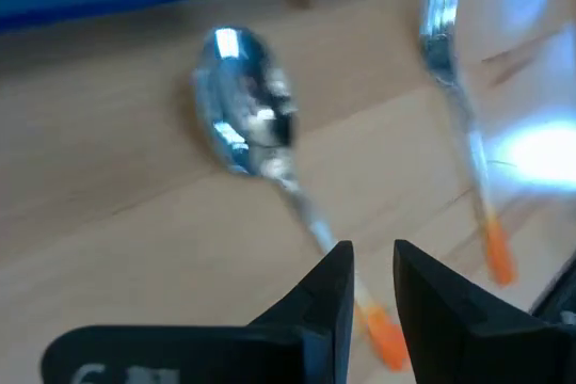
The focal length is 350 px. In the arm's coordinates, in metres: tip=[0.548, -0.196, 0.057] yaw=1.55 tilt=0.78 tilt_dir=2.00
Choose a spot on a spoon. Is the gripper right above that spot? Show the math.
Spoon: pixel (259, 149)
Spot straight below the gripper: (286, 238)
Offset right in the picture ~ -0.015 m
Offset up in the picture ~ 0.036 m
Picture right, in the arm's axes = (cos(yaw), sin(yaw)) = (cos(1.55), sin(1.55)) = (0.021, 1.000)
Picture up, in the arm's axes = (-sin(yaw), cos(yaw)) = (-1.000, 0.021)
Move = offset right * picture right + offset up * picture up = -0.015 * (0.021, 1.000) + 0.036 * (-1.000, 0.021) = (-0.036, -0.014) m
Goal = tip + move = (0.548, -0.196) + (-0.036, -0.014) = (0.512, -0.210) m
Length of the move = sqrt((-0.036)**2 + (-0.014)**2) = 0.039 m
Lined up (within 0.02 m)? 0.039 >= 0.02, so no
